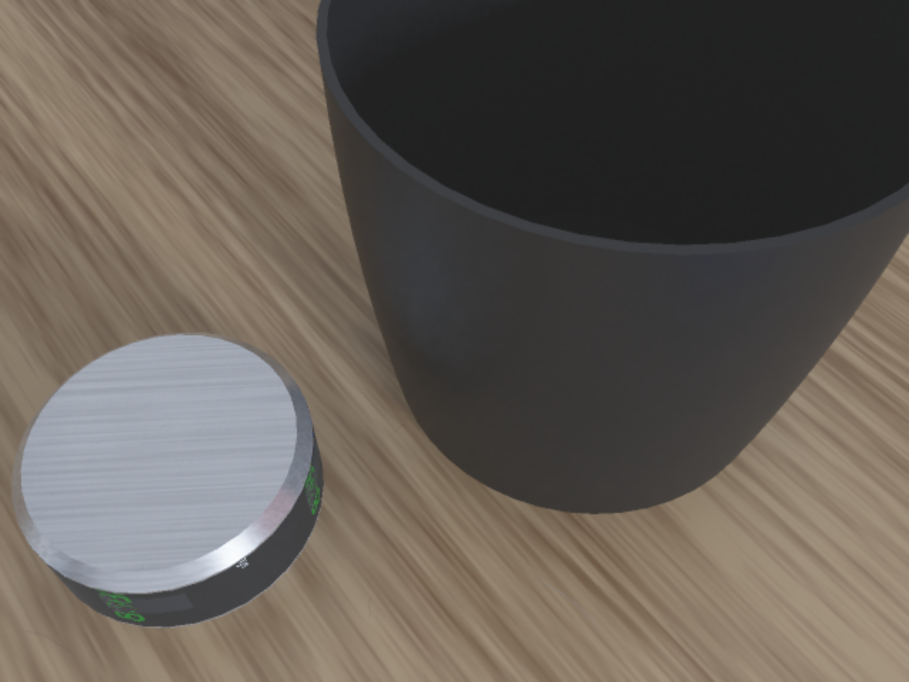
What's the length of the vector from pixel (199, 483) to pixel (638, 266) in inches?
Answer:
5.6in.
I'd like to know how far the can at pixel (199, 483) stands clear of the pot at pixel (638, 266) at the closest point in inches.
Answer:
1.1in.
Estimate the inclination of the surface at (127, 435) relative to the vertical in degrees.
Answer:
90°.
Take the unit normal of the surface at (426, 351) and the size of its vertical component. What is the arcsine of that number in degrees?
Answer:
5°.
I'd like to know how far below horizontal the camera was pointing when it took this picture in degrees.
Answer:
54°.
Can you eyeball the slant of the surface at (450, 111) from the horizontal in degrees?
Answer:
85°.
